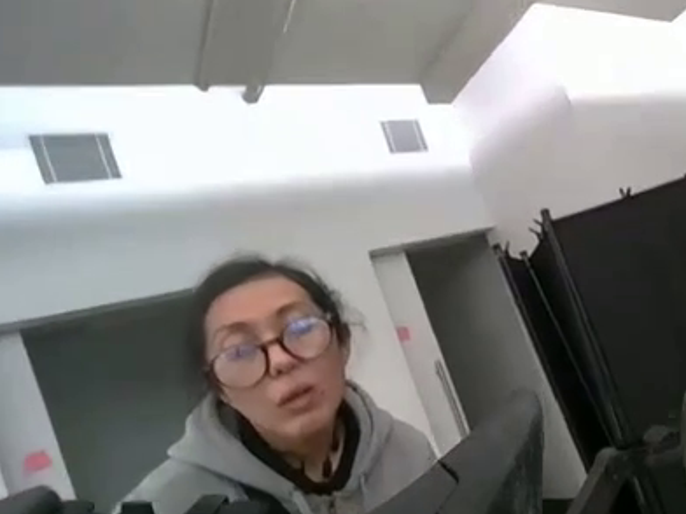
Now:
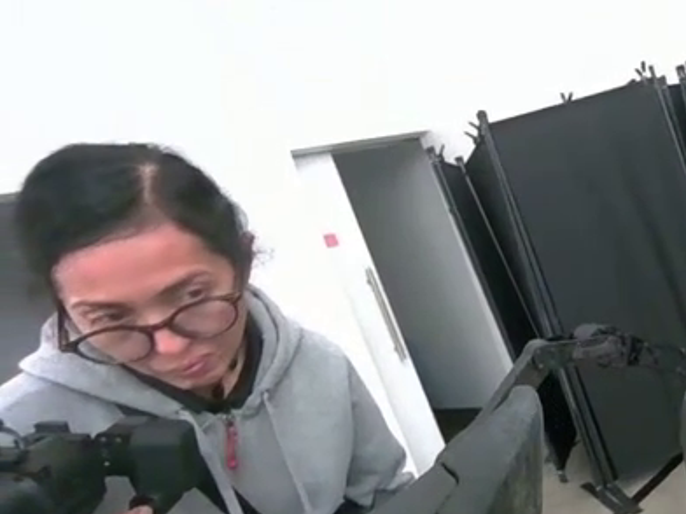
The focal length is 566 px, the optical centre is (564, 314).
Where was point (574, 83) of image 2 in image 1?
[630, 179]
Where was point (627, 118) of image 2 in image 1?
[684, 208]
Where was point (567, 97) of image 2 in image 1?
[626, 192]
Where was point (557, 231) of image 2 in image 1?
[620, 320]
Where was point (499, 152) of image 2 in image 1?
[562, 247]
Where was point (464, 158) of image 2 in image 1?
[528, 252]
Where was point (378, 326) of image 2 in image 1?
[446, 416]
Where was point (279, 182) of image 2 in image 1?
[358, 282]
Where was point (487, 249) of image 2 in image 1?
[551, 339]
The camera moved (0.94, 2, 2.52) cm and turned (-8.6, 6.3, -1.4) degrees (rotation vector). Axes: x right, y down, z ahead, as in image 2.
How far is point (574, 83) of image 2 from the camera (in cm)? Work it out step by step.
In image 1: (630, 179)
Lens distortion: small
Without the rotation = (630, 179) rotated by (8.6, -6.3, 1.4) degrees = (574, 87)
Disparity in y = 87 - 83 = 4 px, too small to triangulate
Depth by eye ≈ 301.3 cm
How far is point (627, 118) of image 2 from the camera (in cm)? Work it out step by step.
In image 1: (684, 208)
Lens distortion: small
Without the rotation = (684, 208) rotated by (8.6, -6.3, 1.4) degrees = (627, 122)
Disparity in y = 122 - 118 = 4 px, too small to triangulate
Depth by eye ≈ 269.9 cm
